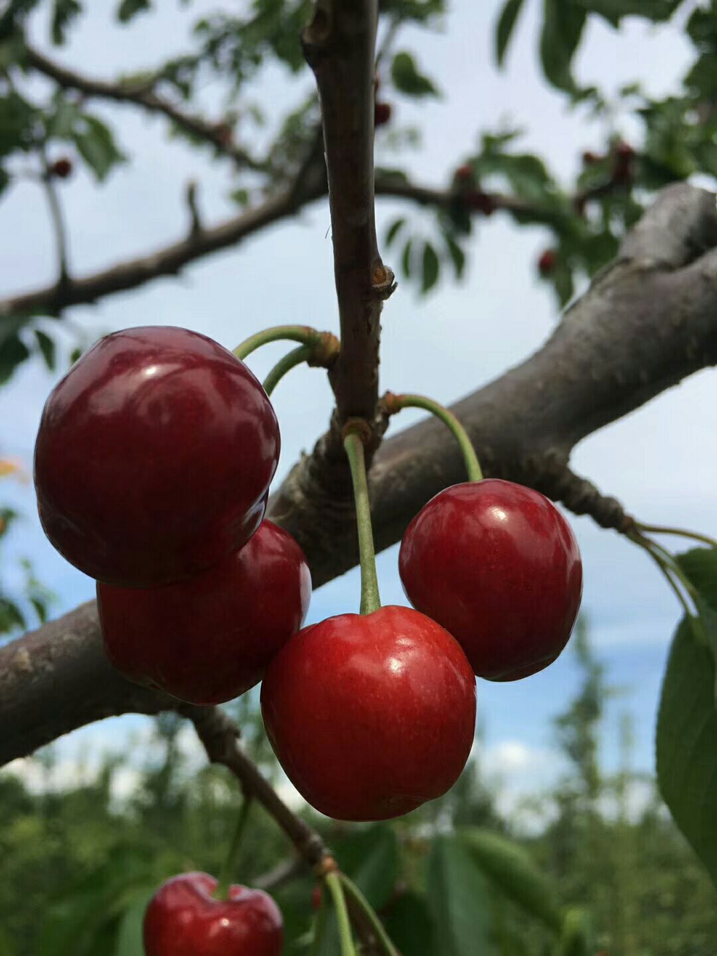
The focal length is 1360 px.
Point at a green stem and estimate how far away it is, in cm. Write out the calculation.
Location: (362, 524)
Edges: (353, 432), (372, 612)
Size in the image = sqrt((372 - 353)^2 + (612 - 432)^2) = 181 px
Real size: about 2.2 cm
Distance = focal length * real size / size in the image = 1360 * 2.2 / 181 = 16.5 cm
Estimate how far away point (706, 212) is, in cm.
25.8
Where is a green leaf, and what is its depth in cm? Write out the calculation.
Location: (514, 874)
Edges: (467, 828), (559, 927)
Size in the image = sqrt((559 - 467)^2 + (927 - 828)^2) = 135 px
Real size: about 2.7 cm
Distance = focal length * real size / size in the image = 1360 * 2.7 / 135 = 27.2 cm
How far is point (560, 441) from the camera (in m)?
0.211
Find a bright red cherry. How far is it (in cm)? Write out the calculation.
Location: (153, 456)
Edges: (97, 578), (206, 338)
Size in the image = sqrt((206 - 97)^2 + (578 - 338)^2) = 264 px
Real size: about 2.8 cm
Distance = focal length * real size / size in the image = 1360 * 2.8 / 264 = 14.4 cm
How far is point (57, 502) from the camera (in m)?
0.143
